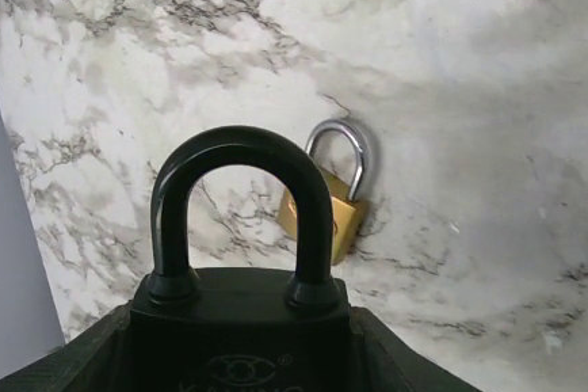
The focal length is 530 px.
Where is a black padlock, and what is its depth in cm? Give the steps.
Position in the image: (241, 347)
Edges: (134, 297), (346, 297)
Size in pixels = 346 - 134 = 212 px
Real size: about 5.3 cm
Depth = focal length * real size / size in pixels = 530 * 5.3 / 212 = 13.2 cm
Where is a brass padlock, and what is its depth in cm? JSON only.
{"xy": [350, 210], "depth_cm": 20.9}
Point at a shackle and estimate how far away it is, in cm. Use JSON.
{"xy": [262, 149], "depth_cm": 11.2}
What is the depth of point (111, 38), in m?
0.31
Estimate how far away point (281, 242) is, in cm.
26.1
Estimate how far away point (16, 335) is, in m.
0.59
